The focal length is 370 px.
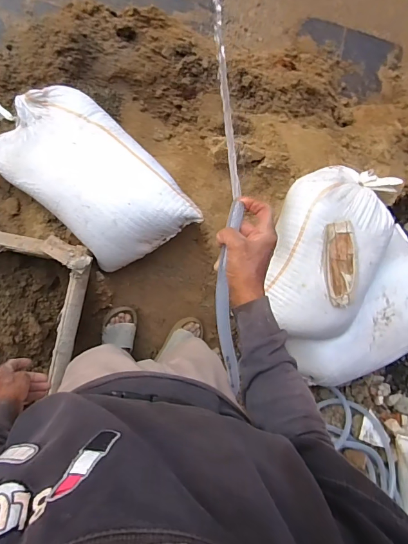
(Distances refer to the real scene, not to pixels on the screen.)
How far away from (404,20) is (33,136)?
1699 mm

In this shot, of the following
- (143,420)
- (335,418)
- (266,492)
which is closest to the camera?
(266,492)

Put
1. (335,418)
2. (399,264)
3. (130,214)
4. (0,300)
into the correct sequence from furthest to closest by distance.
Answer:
(335,418) > (399,264) > (0,300) > (130,214)

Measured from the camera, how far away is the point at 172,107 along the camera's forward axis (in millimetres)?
1226

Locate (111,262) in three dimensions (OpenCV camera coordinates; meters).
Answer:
(-0.282, -0.029, 1.084)

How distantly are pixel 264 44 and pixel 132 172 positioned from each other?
1037mm

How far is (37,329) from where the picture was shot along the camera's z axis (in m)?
1.175

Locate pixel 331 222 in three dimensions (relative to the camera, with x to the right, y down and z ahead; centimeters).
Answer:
(34.4, -13.5, 102.8)

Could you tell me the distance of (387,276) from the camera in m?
1.209

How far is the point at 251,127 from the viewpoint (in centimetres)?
116.8

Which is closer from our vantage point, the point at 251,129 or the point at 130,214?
the point at 130,214

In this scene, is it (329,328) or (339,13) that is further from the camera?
(339,13)

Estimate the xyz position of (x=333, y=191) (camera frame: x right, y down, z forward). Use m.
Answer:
(0.348, -0.219, 1.029)

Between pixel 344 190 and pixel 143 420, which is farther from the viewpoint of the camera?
pixel 344 190

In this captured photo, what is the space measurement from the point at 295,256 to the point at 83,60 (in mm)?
866

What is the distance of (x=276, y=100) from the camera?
1.303 m

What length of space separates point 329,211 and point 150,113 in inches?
26.27

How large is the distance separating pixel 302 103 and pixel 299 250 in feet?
1.879

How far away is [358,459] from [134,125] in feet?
4.665

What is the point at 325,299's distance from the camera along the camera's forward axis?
42.17 inches

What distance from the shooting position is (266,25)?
154.6 cm

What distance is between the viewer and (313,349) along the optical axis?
1216 mm

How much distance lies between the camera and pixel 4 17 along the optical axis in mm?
1338
